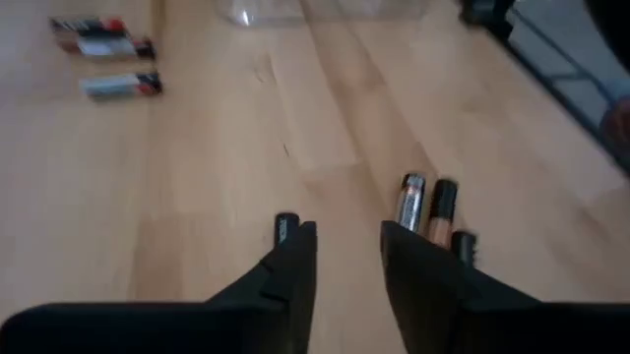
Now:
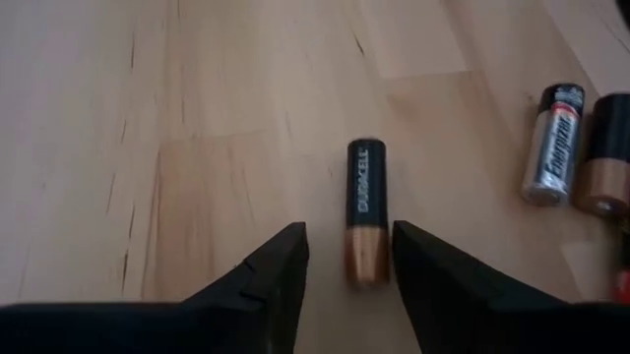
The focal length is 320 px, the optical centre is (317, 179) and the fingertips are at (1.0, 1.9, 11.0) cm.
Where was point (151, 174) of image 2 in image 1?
[133, 244]
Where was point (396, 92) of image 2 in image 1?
[310, 180]
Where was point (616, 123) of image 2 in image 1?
[444, 196]
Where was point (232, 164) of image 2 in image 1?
[194, 234]
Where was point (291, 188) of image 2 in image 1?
[236, 248]
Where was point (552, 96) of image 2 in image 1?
[405, 182]
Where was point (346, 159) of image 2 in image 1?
[274, 227]
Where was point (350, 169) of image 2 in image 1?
[275, 233]
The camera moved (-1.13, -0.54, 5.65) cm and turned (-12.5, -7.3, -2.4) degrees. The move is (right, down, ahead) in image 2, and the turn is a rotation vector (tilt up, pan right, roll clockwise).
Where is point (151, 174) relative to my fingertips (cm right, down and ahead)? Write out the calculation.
In image 1: (133, 244)
Lens distortion: small
Without the rotation = (133, 244) rotated by (12.5, 7.3, 2.4) degrees = (185, 165)
Parallax in x = 185 - 151 = 34 px
Pixels from centre = 185 - 317 = -132 px
Depth = (focal length * move right - pixels from centre * move ahead) / parallax = (320 * (-1.13) - (-132) * 5.65) / 34 = (-361.6 - (-745.8)) / 34 = 384.2 / 34 = 11.3 cm
Right of the camera = (x - centre x) * depth / focal length = (151 - 317) * 11.3 / 320 = -5.9 cm
Down from the camera = (y - centre y) * depth / focal length = (174 - 179) * 11.3 / 320 = -0.2 cm
Offset = (right, down, depth) - fingertips = (-5.9, -0.2, 11.3) - (1.0, 1.9, 11.0) = (-6.9, -2.1, 0.3) cm
Is that point where the fingertips would close? no
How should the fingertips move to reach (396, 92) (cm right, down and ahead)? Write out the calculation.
In image 1: (310, 180)
Lens distortion: small
Without the rotation = (310, 180) rotated by (12.5, 7.3, 2.4) degrees = (353, 109)
Parallax in x = 353 - 396 = -43 px
Pixels from centre = 353 - 317 = 36 px
Depth = (focal length * move right - pixels from centre * move ahead) / parallax = (320 * (-1.13) - 36 * 5.65) / (-43) = (-361.6 - 203.4) / (-43) = -565 / (-43) = 13.1 cm
Right of the camera = (x - centre x) * depth / focal length = (396 - 317) * 13.1 / 320 = 3.2 cm
Down from the camera = (y - centre y) * depth / focal length = (92 - 179) * 13.1 / 320 = -3.6 cm
Offset = (right, down, depth) - fingertips = (3.2, -3.6, 13.1) - (1.0, 1.9, 11.0) = (2.2, -5.5, 2.1) cm
Is that point where the fingertips would close? no
